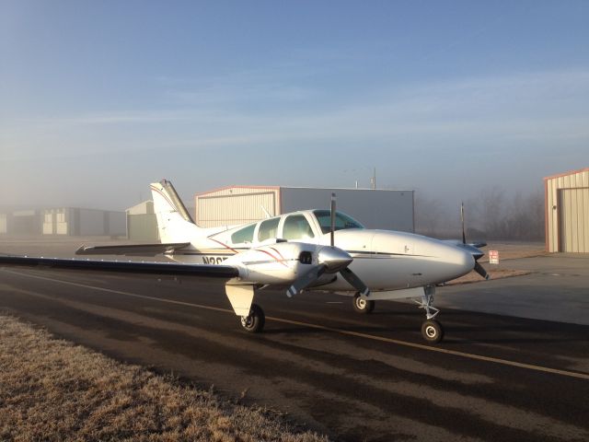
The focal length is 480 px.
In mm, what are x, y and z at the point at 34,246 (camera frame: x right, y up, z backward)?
(-30573, -2976, -56469)

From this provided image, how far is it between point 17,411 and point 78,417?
0.82m

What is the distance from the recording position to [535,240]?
62.3m

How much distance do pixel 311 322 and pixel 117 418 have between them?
6.50 meters

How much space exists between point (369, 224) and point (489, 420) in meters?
38.7

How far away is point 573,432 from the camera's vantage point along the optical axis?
5121 millimetres

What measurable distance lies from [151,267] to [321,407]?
4.98 meters

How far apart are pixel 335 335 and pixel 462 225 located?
4.27m

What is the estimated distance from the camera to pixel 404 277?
977 centimetres

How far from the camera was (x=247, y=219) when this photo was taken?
143 feet

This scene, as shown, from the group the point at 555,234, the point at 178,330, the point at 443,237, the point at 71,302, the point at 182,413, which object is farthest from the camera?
the point at 443,237

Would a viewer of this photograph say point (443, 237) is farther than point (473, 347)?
Yes

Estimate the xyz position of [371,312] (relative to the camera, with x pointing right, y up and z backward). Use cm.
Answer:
(202, -241, -1262)

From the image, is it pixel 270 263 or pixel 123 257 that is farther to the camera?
pixel 123 257

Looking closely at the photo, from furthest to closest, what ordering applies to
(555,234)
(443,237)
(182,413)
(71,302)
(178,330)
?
1. (443,237)
2. (555,234)
3. (71,302)
4. (178,330)
5. (182,413)

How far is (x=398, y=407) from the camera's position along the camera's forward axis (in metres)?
5.92

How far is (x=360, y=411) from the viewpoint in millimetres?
5812

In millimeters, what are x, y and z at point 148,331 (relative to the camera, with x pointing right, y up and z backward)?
(-3230, -2456, -10633)

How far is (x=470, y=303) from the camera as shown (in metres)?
14.2

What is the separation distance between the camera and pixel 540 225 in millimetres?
76562

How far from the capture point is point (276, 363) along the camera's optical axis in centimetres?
807

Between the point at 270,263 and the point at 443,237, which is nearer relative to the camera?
the point at 270,263

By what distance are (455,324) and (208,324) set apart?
5.79m
